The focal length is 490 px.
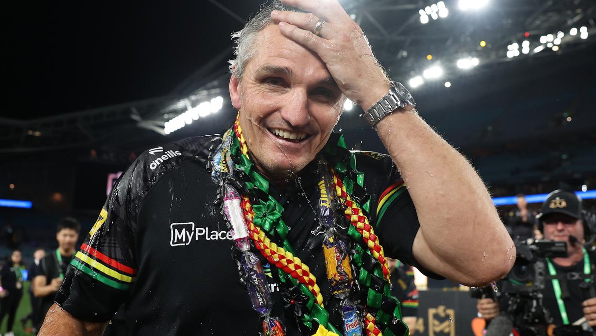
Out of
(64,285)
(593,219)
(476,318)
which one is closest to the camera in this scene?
(64,285)

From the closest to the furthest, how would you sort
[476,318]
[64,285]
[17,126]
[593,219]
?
[64,285] → [593,219] → [476,318] → [17,126]

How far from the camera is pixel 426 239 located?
57.9 inches

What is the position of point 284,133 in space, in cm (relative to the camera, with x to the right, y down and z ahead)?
(-4, -12, 162)

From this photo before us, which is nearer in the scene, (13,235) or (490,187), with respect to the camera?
(490,187)

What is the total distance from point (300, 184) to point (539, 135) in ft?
78.2

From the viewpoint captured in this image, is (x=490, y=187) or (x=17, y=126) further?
(x=17, y=126)

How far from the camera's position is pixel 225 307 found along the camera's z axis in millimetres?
1516

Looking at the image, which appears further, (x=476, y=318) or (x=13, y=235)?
(x=13, y=235)

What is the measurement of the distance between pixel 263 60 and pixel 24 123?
21.5 metres

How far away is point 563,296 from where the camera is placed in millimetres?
4557

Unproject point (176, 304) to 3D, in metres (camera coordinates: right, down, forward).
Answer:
(-0.38, 0.42, 1.51)

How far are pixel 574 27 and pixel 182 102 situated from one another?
38.9 feet

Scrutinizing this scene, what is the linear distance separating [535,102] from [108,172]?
2249 centimetres

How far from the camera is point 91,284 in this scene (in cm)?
156

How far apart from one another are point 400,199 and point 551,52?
14385mm

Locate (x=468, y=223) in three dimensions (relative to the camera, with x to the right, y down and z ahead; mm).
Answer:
(479, 156, 1372)

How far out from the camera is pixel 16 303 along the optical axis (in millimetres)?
12084

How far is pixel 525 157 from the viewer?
78.1 feet

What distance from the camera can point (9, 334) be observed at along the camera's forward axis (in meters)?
11.3

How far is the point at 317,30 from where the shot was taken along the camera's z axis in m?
1.53

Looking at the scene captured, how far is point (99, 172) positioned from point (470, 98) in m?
19.8

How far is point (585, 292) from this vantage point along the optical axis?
4132mm
